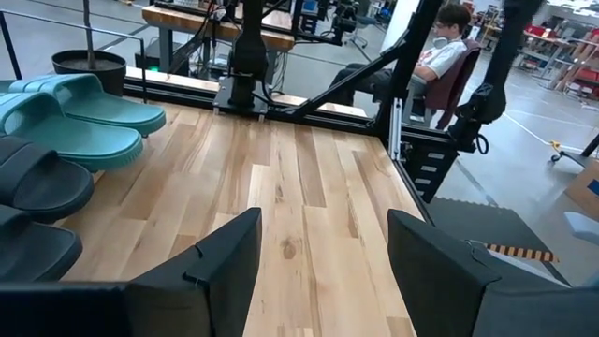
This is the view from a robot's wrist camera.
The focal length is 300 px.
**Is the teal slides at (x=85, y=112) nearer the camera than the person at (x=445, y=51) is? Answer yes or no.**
yes

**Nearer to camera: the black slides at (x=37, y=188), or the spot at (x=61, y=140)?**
black slides at (x=37, y=188)

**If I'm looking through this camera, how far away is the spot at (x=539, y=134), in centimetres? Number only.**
422.1

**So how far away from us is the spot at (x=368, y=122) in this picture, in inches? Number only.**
33.9

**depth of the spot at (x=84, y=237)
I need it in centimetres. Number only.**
38.6

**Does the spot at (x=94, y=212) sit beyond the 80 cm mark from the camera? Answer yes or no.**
no

